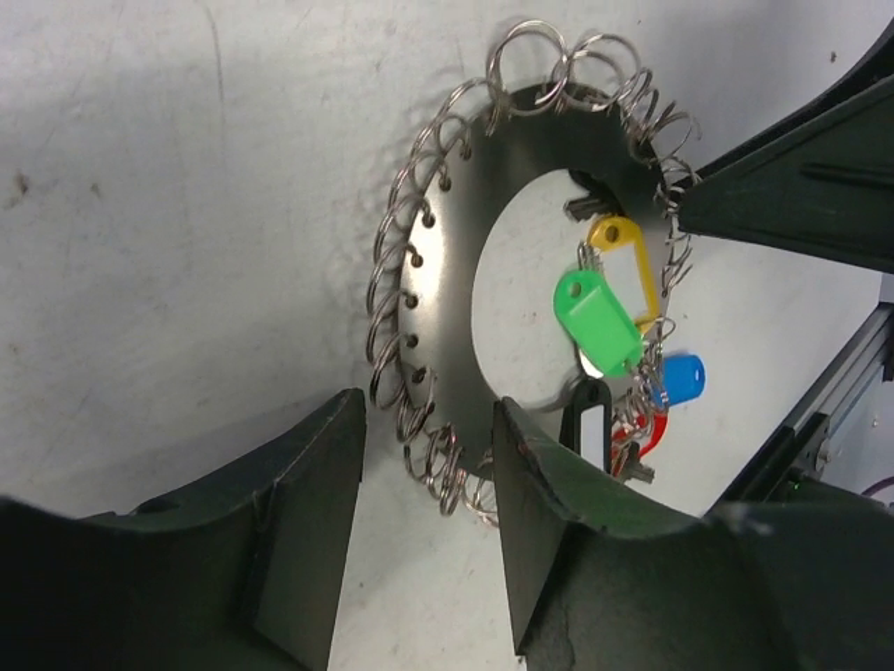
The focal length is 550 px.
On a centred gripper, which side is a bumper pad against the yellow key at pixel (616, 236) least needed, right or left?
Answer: left
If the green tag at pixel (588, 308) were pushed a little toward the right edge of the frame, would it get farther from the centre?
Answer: yes
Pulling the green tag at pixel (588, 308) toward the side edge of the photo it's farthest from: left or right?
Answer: left
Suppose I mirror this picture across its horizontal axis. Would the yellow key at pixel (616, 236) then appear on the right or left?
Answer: right
